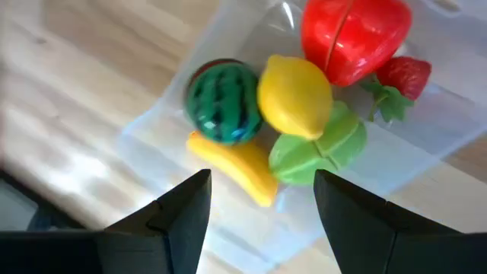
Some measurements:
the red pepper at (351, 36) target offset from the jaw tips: Right: 1.8 inches / up: 2.4 inches / forward: 1.6 inches
